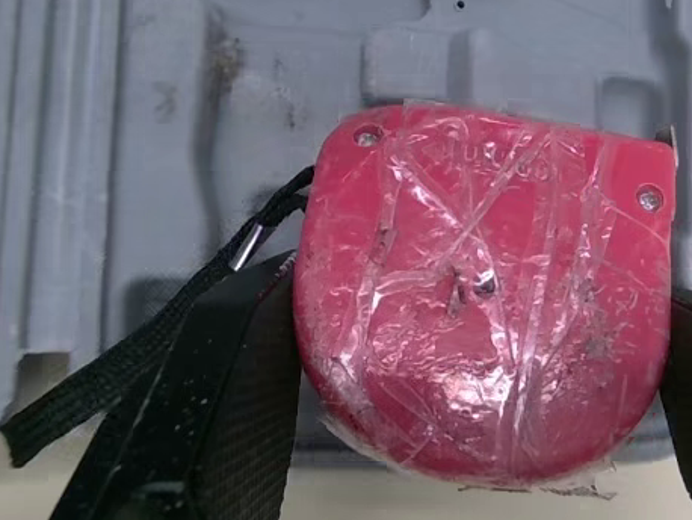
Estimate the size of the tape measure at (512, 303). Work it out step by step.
Actual size ≈ 5.6 cm
Edge pixels: (295, 266), (668, 330)
Size in the image = √((668 - 295)² + (330 - 266)²) = 378 px
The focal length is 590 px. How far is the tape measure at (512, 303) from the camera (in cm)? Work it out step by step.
Depth = focal length · actual size / size in the image = 590 · 5.6 / 378 = 8.7 cm
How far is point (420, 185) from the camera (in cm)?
8.9
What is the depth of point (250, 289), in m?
0.08
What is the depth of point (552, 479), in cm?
8.1
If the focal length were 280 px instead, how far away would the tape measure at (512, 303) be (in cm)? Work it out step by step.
Depth = focal length · actual size / size in the image = 280 · 5.6 / 378 = 4.1 cm
